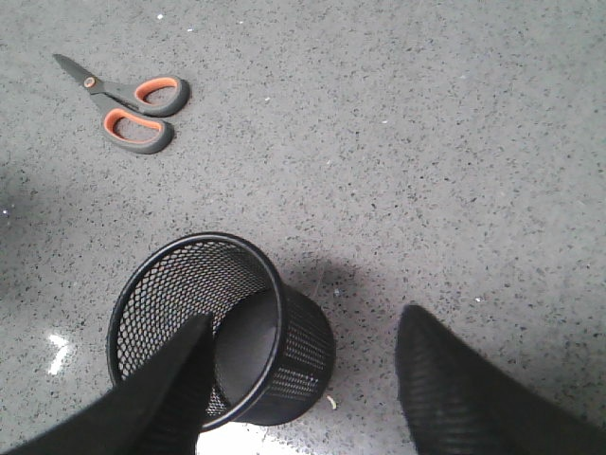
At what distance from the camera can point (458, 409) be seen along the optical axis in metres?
0.076

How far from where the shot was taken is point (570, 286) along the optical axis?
25.7cm

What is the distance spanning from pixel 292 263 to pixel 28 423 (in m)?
0.215

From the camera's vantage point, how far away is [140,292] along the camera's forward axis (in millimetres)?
232

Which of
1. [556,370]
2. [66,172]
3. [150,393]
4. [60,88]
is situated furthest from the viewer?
[60,88]

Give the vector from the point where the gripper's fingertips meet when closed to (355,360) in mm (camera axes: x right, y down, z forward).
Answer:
(28, 53, 159)

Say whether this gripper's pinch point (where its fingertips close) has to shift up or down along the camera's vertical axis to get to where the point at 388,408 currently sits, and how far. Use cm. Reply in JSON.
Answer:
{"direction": "down", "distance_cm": 7.4}

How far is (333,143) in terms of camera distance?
0.343 meters

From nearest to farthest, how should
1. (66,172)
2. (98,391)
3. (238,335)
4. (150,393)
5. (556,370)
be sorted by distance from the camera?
(150,393) < (556,370) < (238,335) < (98,391) < (66,172)

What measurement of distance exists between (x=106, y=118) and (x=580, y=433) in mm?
426

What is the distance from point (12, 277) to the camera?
0.384 m

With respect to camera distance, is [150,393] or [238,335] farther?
[238,335]

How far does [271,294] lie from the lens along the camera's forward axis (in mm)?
301

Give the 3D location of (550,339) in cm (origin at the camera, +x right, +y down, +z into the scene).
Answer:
(13.0, 6.5, 25.0)

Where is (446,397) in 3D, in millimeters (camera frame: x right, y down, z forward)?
(25, 32, 82)

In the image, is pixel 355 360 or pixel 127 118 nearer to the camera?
pixel 355 360

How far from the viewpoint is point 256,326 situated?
0.295 meters

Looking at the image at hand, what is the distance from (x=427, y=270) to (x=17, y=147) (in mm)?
402

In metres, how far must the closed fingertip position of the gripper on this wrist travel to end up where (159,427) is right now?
0.049

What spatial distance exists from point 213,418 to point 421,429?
0.370 feet

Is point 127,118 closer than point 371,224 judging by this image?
No

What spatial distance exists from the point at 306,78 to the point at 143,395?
13.13 inches

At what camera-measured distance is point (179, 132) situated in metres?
0.396

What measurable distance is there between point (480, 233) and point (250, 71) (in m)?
0.236

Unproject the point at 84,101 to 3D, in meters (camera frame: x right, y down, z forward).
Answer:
(-0.213, -0.111, 0.449)

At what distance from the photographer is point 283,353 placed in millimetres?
195

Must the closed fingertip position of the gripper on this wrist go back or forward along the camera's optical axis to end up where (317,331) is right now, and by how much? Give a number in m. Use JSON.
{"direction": "forward", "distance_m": 0.141}
